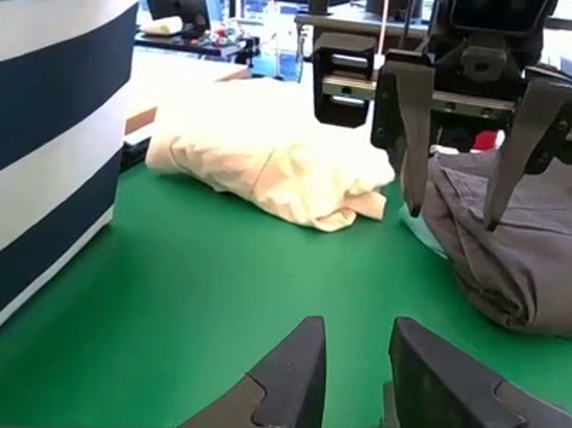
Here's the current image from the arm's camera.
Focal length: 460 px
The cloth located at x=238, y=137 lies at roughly 54 cm from the camera.
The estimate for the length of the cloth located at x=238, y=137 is 30 cm.
